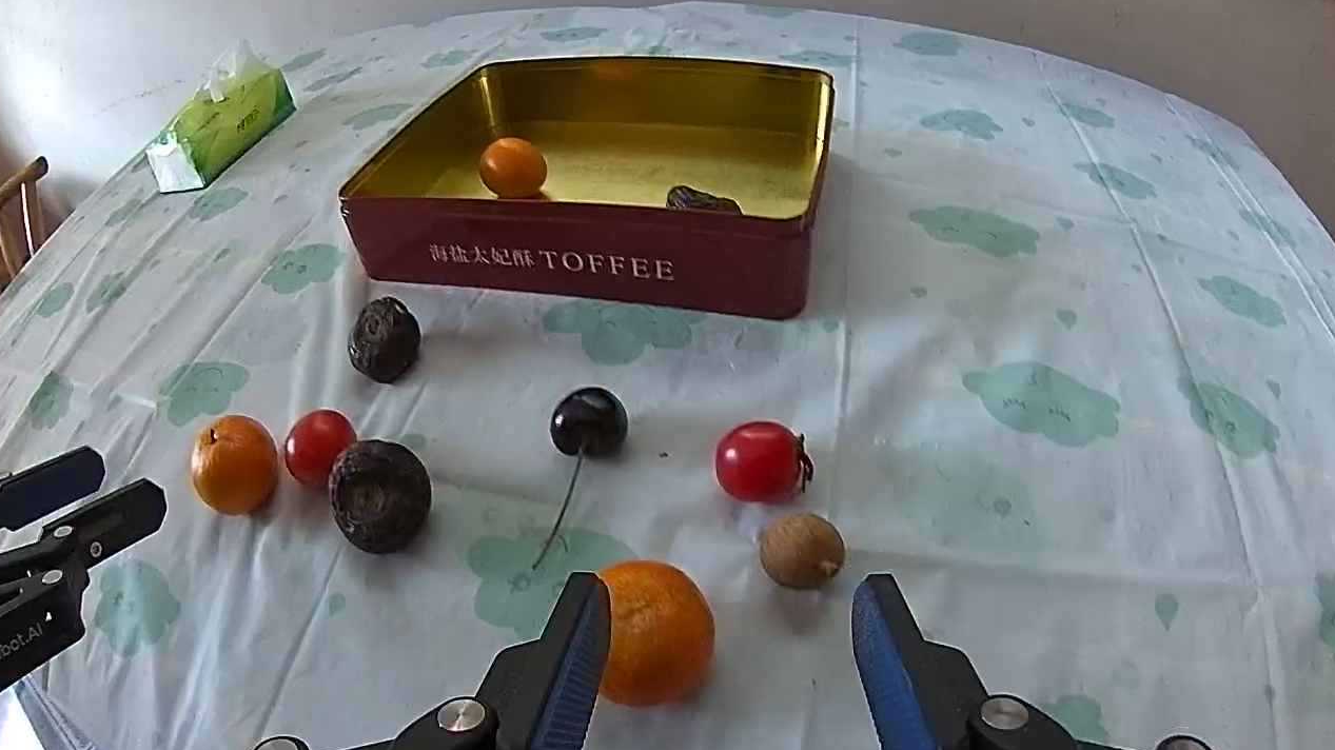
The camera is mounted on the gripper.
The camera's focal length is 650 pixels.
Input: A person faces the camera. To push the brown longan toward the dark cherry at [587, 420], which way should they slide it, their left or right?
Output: right
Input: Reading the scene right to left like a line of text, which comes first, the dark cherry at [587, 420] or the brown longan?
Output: the brown longan
